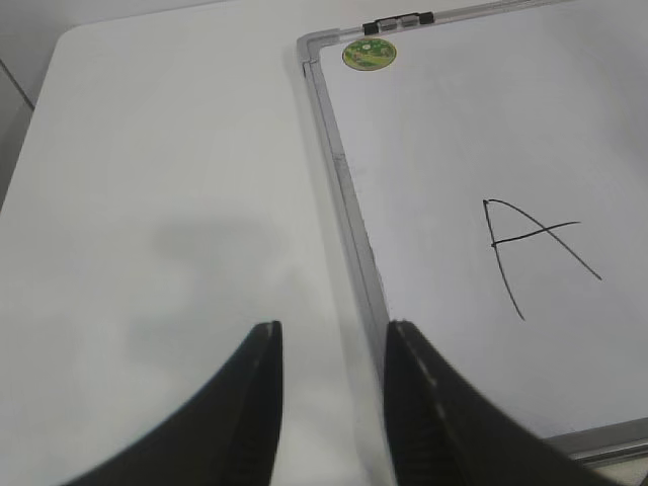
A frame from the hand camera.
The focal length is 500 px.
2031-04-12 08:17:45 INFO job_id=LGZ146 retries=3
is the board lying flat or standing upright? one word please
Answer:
flat
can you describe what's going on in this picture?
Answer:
a whiteboard with a grey frame is lying on a white surface, with a few black lines drawn on it that look like a tilted letter a. there's a green and yellow oval near its top corner and a dark, pen-like object along the top edge. two black gripper fingers poke in from the bottom.
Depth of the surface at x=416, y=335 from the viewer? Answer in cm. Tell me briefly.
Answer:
Depth: 10.8 cm.
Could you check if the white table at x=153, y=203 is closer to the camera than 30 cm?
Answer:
no
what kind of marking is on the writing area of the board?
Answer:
it has thin black lines that look like a tilted letter a.
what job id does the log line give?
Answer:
LGZ146
